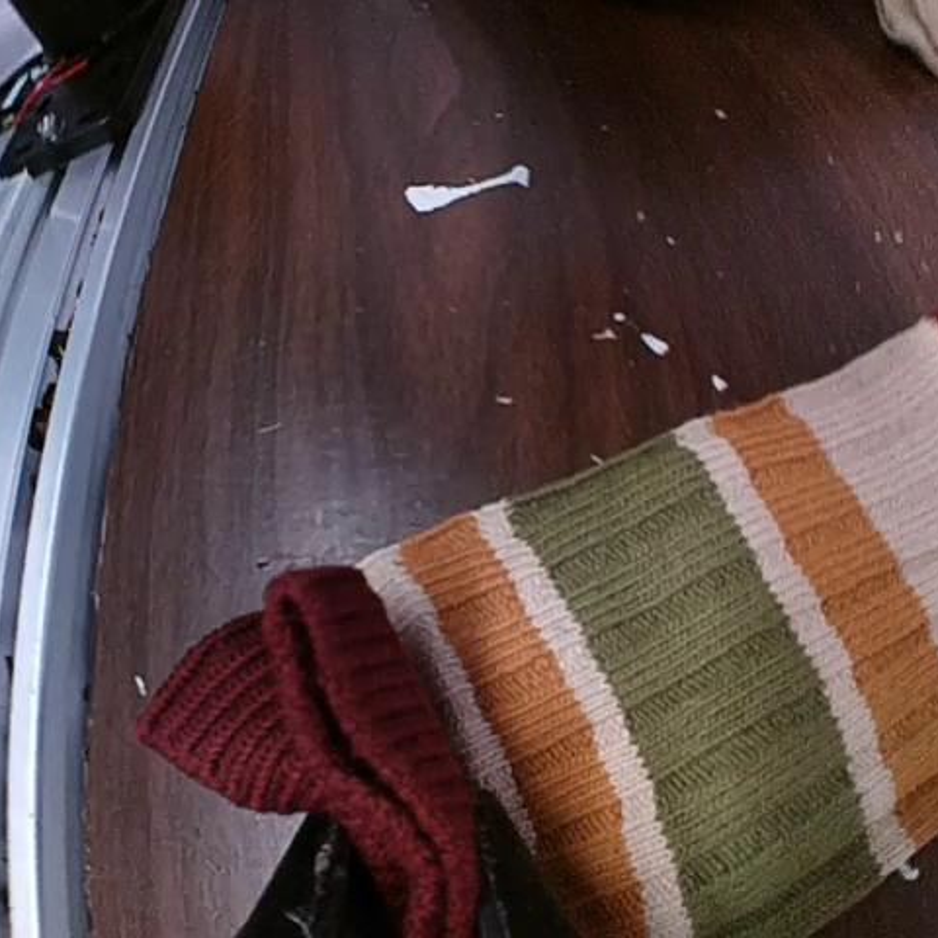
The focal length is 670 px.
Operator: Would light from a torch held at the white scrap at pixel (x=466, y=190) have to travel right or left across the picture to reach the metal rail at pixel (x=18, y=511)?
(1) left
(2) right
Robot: 1
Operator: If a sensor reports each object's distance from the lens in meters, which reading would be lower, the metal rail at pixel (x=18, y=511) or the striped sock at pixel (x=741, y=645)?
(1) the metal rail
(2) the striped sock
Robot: 2
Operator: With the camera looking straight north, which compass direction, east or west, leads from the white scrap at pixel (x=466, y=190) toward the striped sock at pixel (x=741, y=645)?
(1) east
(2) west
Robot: 1
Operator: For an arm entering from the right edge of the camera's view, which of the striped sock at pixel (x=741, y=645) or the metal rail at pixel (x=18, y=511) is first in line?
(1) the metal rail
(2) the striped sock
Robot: 2
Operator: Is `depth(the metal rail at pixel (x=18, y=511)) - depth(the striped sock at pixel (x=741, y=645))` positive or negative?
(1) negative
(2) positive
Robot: 2
